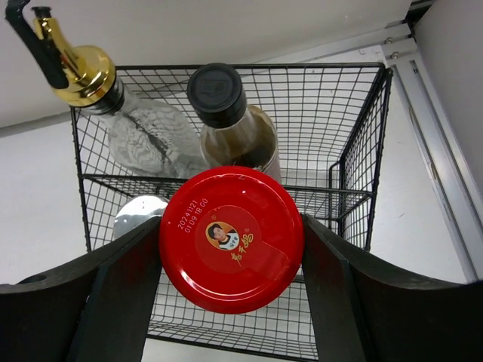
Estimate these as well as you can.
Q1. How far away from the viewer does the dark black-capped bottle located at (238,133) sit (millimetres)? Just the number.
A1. 203

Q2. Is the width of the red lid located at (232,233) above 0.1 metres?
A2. no

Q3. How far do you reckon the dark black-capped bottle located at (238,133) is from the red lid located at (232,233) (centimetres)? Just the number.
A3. 9.5

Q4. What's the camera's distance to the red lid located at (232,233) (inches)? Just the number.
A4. 5.0

